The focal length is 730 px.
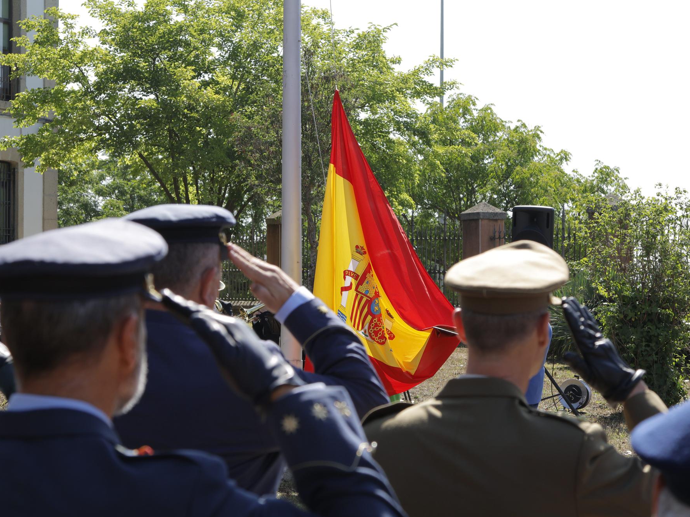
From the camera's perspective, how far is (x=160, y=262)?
188cm

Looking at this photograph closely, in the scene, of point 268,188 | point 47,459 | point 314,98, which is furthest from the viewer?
point 268,188

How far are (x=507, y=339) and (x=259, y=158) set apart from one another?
14.3m

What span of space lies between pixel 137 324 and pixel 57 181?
26341 millimetres

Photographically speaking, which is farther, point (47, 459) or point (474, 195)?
point (474, 195)

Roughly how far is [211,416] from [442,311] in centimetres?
476

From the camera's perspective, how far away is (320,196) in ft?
50.8

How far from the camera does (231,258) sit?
1.93 metres

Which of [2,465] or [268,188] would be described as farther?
[268,188]

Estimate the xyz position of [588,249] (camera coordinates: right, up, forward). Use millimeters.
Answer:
(3107, 119, 9265)

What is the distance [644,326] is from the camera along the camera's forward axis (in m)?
8.64

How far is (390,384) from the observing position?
242 inches

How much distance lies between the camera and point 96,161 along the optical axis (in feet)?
98.6

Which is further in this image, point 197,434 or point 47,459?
point 197,434

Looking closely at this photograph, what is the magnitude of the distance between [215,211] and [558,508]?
1140 mm

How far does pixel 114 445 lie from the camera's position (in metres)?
1.20

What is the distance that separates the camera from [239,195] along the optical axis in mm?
23110

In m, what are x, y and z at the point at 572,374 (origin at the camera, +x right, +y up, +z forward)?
(3.58, -1.83, 11.41)

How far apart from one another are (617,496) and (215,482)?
3.19 ft

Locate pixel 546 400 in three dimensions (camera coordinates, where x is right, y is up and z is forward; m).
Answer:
(2.69, -1.89, 9.68)

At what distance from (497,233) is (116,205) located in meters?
28.5

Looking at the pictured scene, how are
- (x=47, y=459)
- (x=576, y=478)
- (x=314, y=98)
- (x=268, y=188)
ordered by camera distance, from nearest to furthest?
(x=47, y=459) → (x=576, y=478) → (x=314, y=98) → (x=268, y=188)

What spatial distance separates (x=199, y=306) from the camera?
1240 mm
